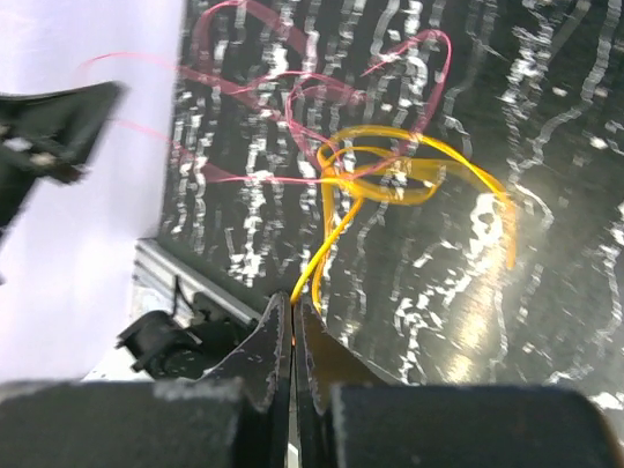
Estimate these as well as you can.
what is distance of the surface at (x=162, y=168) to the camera 76.0 centimeters
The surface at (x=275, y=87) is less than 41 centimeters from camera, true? no
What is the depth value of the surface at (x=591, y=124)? 33.4 centimeters
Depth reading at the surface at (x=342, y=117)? 49.1 centimeters
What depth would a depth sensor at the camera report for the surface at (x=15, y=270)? 70.1 centimeters
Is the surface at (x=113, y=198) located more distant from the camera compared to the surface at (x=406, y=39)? yes
